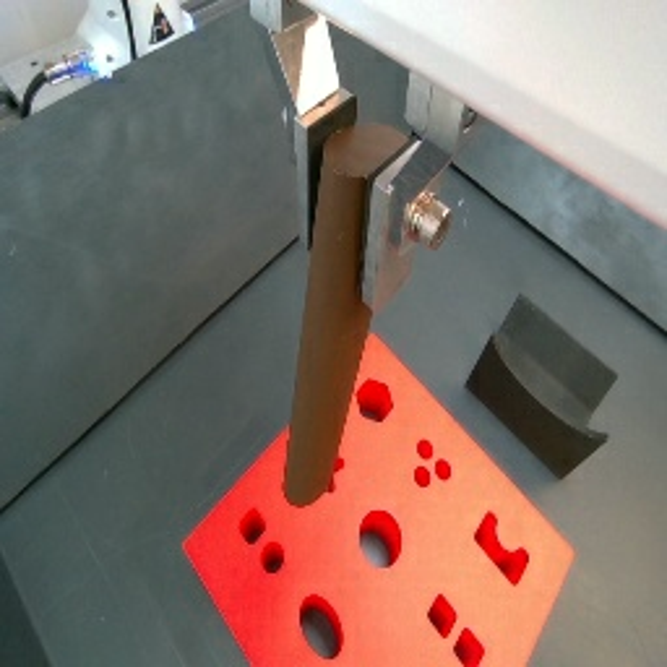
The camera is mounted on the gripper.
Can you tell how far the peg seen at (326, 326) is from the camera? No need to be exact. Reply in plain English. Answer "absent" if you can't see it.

The depth is 6 inches.

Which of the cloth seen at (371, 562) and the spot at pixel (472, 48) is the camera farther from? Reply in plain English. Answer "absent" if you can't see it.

absent

